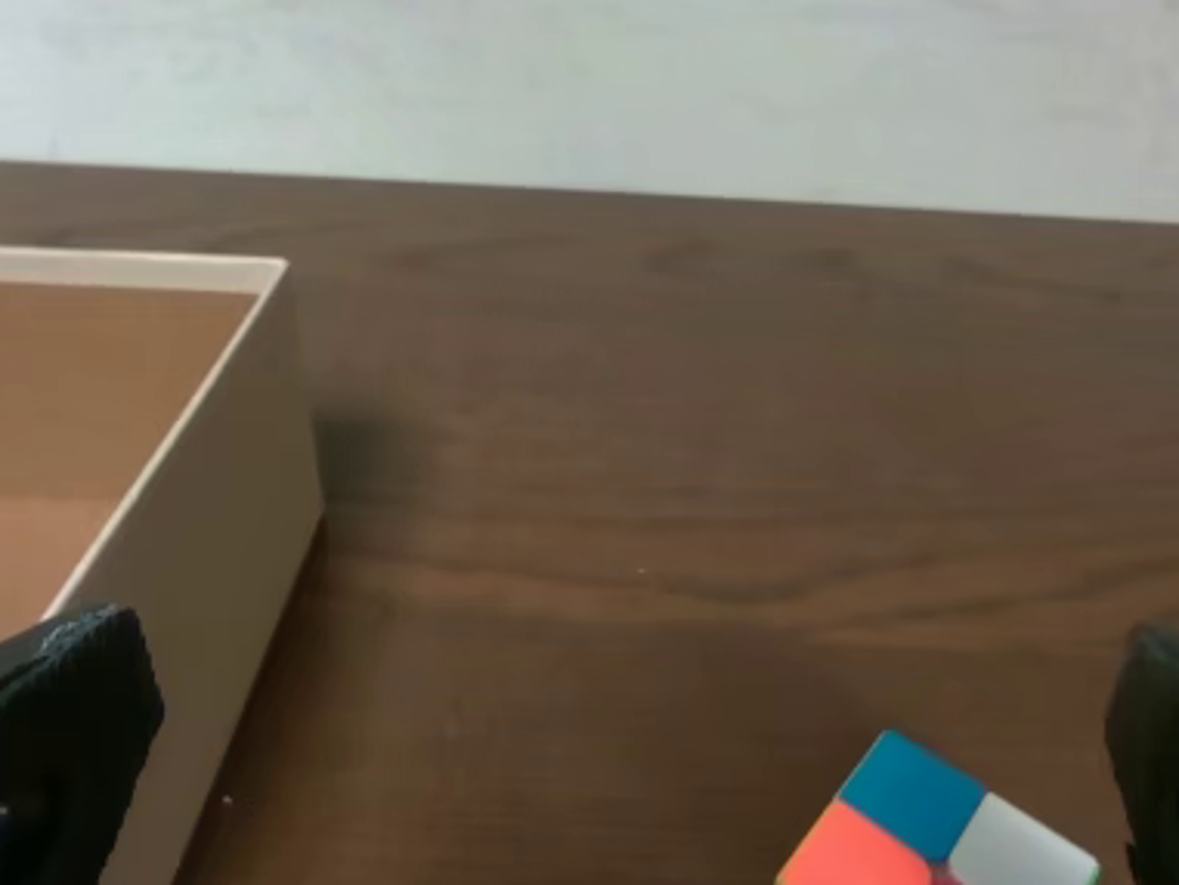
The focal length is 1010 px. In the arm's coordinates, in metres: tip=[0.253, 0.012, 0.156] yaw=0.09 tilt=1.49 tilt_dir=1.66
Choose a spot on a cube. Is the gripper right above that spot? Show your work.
Cube: at (936, 830)
Spot straight below the gripper: below the picture
Error right in the picture ≈ 0.065 m
Error up in the picture ≈ 0.064 m
Picture right, in the arm's axes = (cos(yaw), sin(yaw)) = (cos(0.09), sin(0.09)) = (0.996, 0.090)
Picture up, in the arm's axes = (-sin(yaw), cos(yaw)) = (-0.090, 0.996)
Move = error right × picture right + error up × picture up = 0.065 × (0.996, 0.090) + 0.064 × (-0.090, 0.996) = (0.059, 0.070) m
Target = tip + move = (0.253, 0.012) + (0.059, 0.070) = (0.312, 0.082) m
Distance to move = √(0.059² + 0.070²) = 0.092 m
Lined up (within 0.02 m)? 0.092 ≥ 0.02, so no
